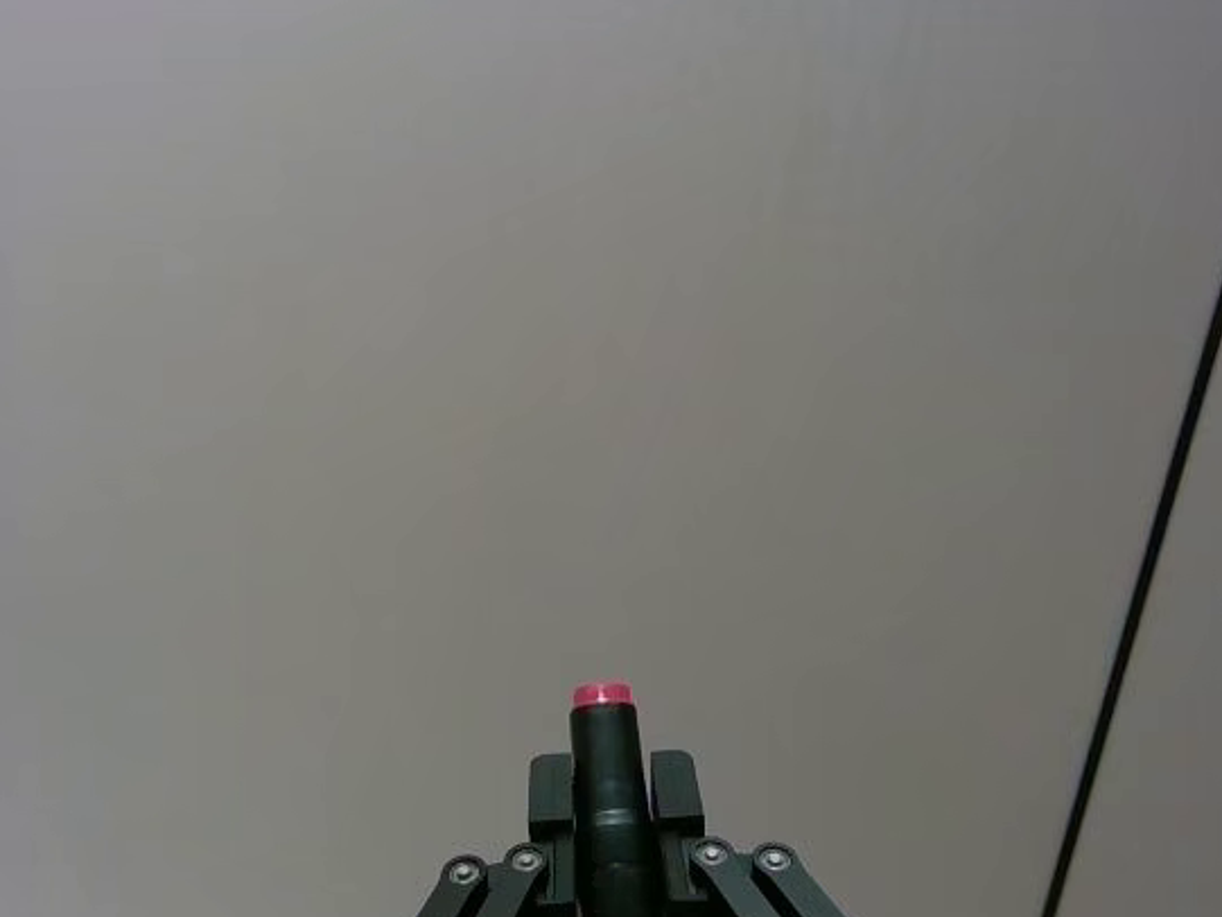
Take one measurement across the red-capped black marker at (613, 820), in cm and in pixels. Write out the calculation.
Physical span ~ 1.1 cm
Edges: (576, 824), (648, 818)
Span in the image = sqrt((648 - 576)**2 + (824 - 818)**2) = 72 px
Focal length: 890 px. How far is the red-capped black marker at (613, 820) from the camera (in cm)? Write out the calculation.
Distance from the camera = focal length * physical span / span in the image = 890 * 1.1 / 72 = 13.6 cm
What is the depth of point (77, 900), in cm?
40.5
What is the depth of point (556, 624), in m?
0.31
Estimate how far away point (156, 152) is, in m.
0.35
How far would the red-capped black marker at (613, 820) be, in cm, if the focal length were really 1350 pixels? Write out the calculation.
Distance from the camera = focal length * physical span / span in the image = 1350 * 1.1 / 72 = 20.6 cm
